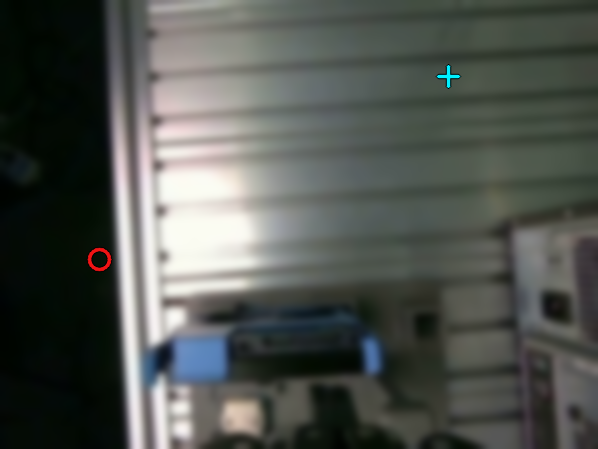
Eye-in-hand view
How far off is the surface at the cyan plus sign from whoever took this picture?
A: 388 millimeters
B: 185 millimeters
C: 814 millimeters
A
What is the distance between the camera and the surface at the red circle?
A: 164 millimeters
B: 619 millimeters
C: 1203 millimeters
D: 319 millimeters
C
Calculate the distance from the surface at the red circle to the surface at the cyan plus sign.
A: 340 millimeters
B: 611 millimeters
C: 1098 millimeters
C
